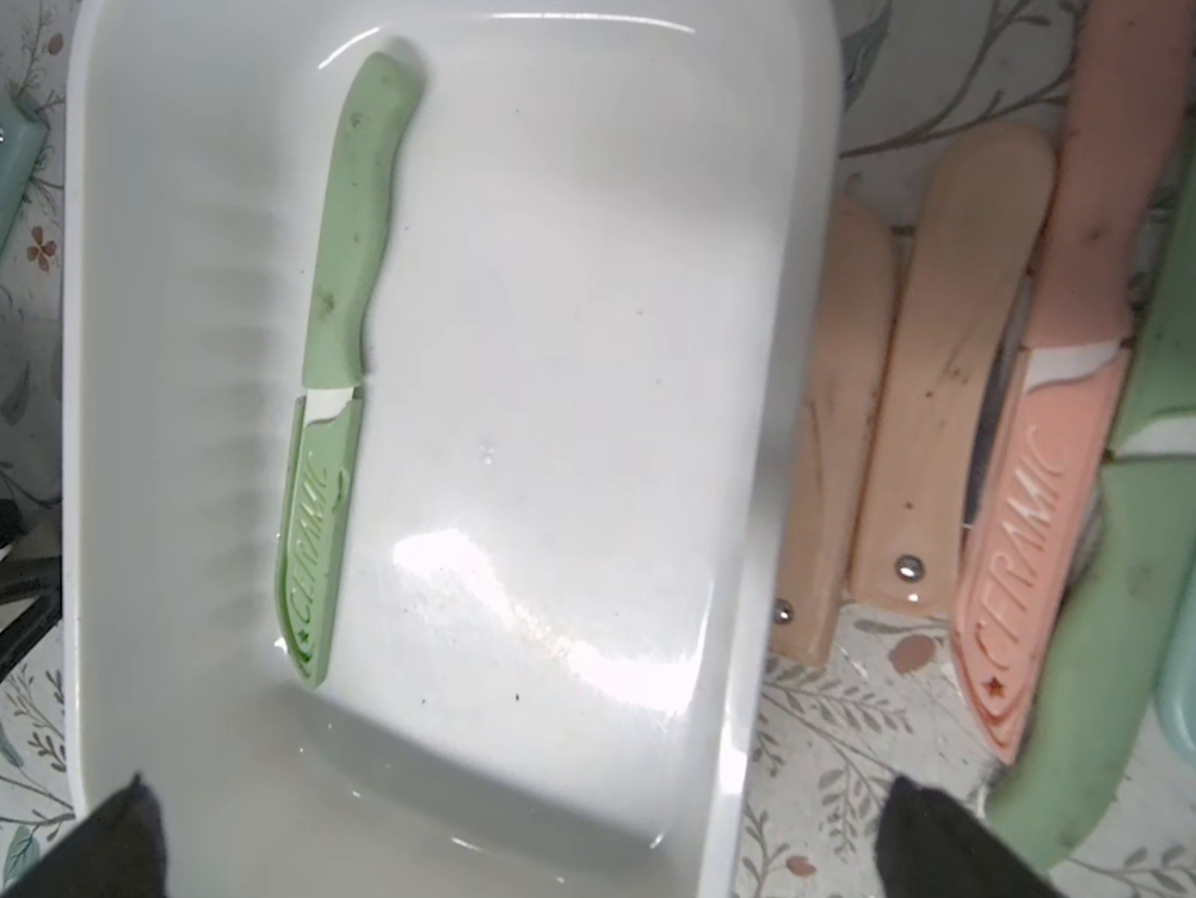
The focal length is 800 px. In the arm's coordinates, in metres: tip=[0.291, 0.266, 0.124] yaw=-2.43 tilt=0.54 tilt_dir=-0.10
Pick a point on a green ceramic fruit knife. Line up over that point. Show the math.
Green ceramic fruit knife: pixel (386, 88)
Where the gripper would land: (716, 562)
Gap right in the picture ≈ -0.089 m
Gap up in the picture ≈ 0.113 m
Picture right, in the arm's axes = (cos(yaw), sin(yaw)) = (cos(-2.43), sin(-2.43)) = (-0.757, -0.653)
Picture up, in the arm's axes = (-sin(yaw), cos(yaw)) = (0.653, -0.757)
Move = gap right · picture right + gap up · picture up = -0.089 · (-0.757, -0.653) + 0.113 · (0.653, -0.757) = (0.141, -0.027) m
New position = tip + move = (0.291, 0.266) + (0.141, -0.027) = (0.432, 0.239) m
Distance to move = √(0.141² + (-0.027)²) = 0.144 m
Lined up before the move (within 0.02 m)? 0.144 ≥ 0.02, so no
